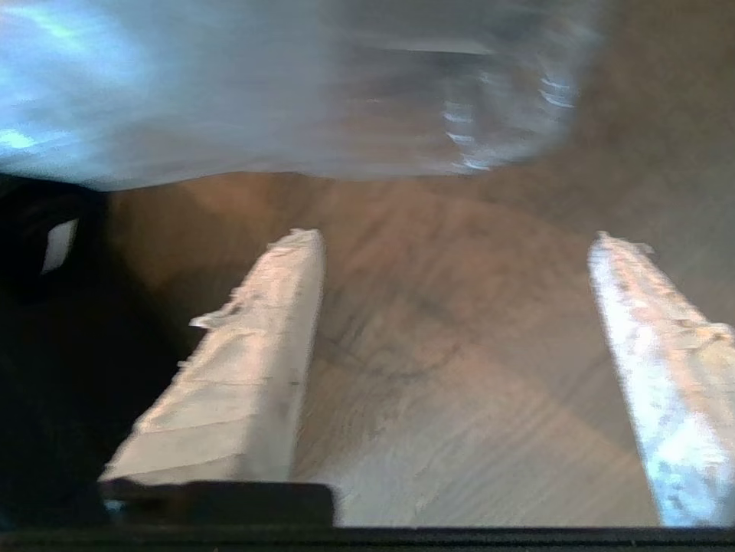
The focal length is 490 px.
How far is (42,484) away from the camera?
31.1 centimetres

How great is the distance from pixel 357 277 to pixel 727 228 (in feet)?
0.90

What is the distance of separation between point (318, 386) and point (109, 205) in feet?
0.86

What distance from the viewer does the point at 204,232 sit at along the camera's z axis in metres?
0.46

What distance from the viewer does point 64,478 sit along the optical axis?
1.062 ft

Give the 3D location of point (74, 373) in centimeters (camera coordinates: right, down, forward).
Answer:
(-19.3, 6.5, 34.7)

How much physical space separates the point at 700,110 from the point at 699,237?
0.08 m

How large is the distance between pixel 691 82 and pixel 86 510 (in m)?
0.47

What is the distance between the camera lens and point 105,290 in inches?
18.76

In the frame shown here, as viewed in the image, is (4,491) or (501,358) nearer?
(4,491)

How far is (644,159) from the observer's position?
313 mm

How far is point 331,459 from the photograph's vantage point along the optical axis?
0.52 metres

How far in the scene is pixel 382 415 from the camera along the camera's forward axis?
477 millimetres

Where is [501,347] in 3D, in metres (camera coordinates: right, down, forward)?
(0.111, 0.059, 0.401)

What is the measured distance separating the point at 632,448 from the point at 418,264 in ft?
0.78

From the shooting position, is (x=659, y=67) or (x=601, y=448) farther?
(x=601, y=448)

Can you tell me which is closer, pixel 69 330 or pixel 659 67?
pixel 659 67

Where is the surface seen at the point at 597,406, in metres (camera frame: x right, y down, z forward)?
(0.190, 0.108, 0.390)

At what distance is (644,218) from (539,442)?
8.53 inches

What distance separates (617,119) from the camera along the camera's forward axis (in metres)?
0.31

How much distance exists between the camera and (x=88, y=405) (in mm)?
349
